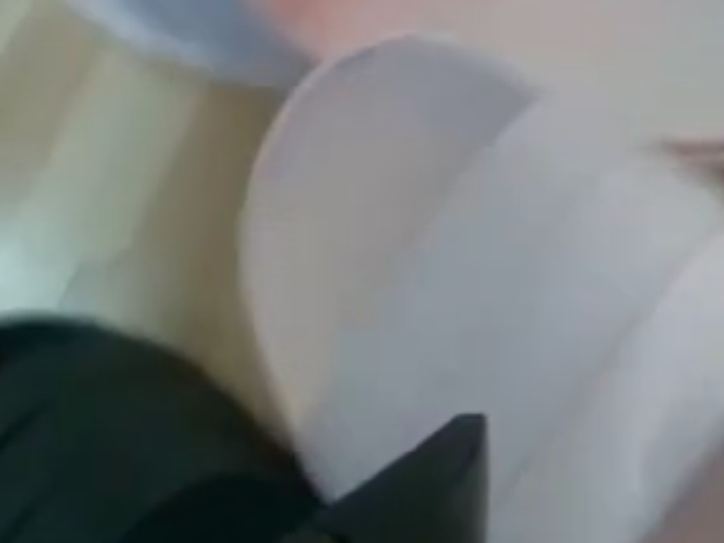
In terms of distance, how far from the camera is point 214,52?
24.1cm

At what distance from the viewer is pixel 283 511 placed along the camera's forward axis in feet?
0.582

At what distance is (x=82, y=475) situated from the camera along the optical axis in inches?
7.21

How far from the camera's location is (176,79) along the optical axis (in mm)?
284

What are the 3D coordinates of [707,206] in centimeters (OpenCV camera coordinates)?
(5.6, -1.1, 12.8)

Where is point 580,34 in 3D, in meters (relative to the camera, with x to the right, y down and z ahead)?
(0.054, -0.059, 0.199)

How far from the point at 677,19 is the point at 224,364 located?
0.149 meters

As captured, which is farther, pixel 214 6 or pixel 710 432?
pixel 214 6

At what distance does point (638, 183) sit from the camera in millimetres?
134

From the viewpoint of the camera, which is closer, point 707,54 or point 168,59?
point 707,54

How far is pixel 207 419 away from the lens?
0.639 feet

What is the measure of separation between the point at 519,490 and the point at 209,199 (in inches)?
6.34

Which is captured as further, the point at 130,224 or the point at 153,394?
the point at 130,224

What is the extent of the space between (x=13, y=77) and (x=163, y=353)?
0.140 meters

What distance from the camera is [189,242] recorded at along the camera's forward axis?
0.849ft

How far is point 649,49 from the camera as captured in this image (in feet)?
0.624

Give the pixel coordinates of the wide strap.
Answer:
[590, 351]
